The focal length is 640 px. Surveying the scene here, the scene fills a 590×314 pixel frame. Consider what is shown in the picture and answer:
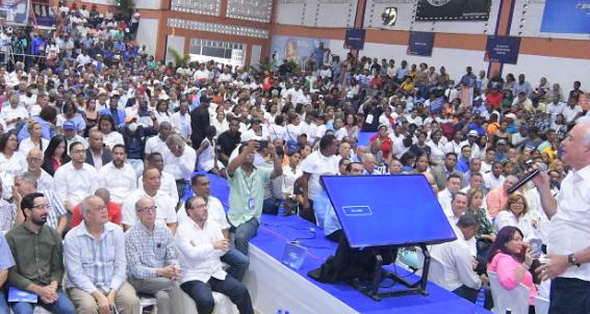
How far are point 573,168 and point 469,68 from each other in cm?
1645

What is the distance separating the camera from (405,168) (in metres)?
9.17

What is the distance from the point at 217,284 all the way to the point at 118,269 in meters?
0.88

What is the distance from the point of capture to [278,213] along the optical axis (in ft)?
25.4

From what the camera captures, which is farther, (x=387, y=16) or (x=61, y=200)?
(x=387, y=16)

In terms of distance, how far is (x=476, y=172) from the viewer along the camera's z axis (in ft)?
27.8

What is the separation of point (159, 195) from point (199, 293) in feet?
3.56

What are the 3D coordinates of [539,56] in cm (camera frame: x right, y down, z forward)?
(621, -261, 1725)

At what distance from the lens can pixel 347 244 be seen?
209 inches

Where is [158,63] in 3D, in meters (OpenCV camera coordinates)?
(-4.93, -3.34, 22.43)

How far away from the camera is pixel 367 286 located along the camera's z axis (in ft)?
17.6

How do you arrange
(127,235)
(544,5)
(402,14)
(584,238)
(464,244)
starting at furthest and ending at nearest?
(402,14), (544,5), (464,244), (127,235), (584,238)

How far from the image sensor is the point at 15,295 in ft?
14.1

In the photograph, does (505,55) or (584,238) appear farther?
(505,55)

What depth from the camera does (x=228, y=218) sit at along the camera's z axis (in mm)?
6339

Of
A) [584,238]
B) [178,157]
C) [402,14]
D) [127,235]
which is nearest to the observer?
[584,238]

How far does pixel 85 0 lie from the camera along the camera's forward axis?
2421cm

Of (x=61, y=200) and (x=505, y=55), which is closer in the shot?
(x=61, y=200)

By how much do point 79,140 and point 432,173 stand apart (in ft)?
16.7

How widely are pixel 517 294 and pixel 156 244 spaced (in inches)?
116

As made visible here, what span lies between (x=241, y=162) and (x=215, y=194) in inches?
62.4

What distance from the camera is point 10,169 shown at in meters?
6.05

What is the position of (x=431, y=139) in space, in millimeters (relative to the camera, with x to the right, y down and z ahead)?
(2336, -312, 11584)
